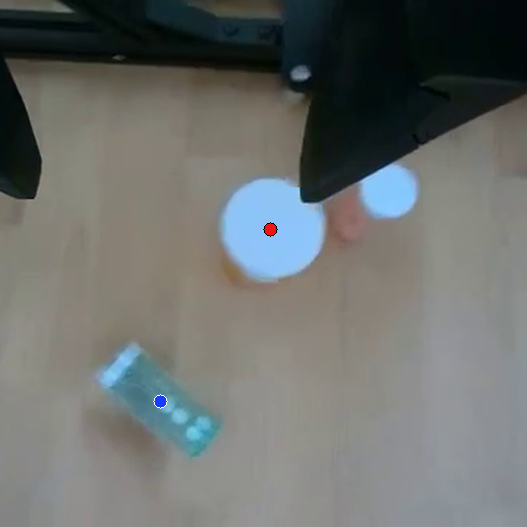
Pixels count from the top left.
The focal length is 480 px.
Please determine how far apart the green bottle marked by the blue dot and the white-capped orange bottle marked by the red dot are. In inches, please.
4.1in
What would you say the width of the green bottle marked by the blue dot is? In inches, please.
1.1in
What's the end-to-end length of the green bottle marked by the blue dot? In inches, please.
2.7in
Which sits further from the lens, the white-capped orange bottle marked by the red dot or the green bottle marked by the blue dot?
the green bottle
